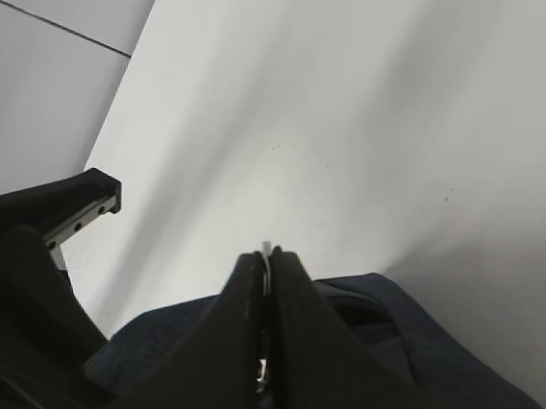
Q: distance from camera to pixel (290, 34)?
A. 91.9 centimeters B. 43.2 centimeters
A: B
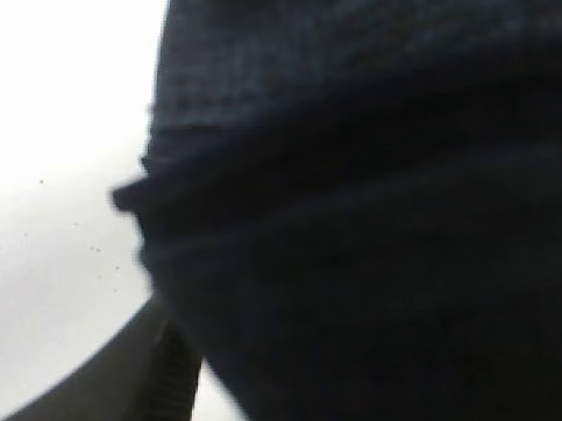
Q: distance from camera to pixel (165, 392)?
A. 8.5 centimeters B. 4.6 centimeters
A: A
